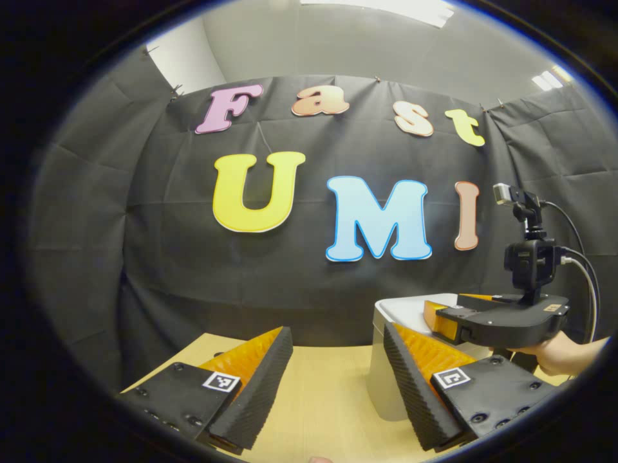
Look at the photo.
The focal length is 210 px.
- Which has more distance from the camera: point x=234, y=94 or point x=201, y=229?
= point x=234, y=94
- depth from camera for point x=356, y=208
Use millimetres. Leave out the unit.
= 716
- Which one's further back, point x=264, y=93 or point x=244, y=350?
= point x=264, y=93
